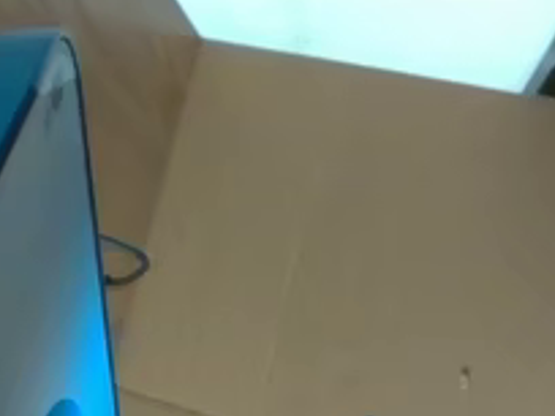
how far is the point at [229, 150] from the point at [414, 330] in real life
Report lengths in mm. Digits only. 264
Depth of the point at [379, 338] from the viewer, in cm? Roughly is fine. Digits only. 91
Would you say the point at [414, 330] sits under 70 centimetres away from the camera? nope
